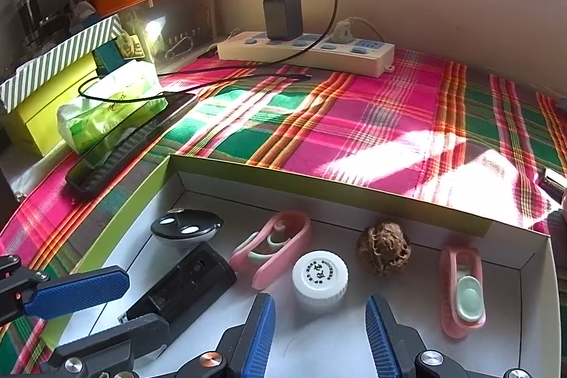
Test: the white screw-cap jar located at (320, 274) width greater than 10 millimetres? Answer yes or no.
yes

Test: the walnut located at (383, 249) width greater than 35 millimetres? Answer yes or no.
no

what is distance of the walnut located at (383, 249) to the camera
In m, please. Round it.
It's roughly 0.14 metres from the lens.

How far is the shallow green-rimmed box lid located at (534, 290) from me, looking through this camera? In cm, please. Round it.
The shallow green-rimmed box lid located at (534, 290) sits about 13 centimetres away.

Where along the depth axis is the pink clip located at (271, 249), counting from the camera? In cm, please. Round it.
It's 16 centimetres away.

